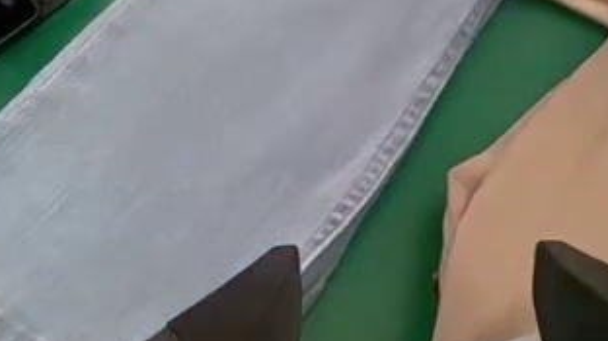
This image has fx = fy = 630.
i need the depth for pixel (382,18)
~36.2cm.

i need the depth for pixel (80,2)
~40.1cm.

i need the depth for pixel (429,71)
~34.5cm.

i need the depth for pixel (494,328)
~25.5cm.

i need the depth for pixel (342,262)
~32.2cm.

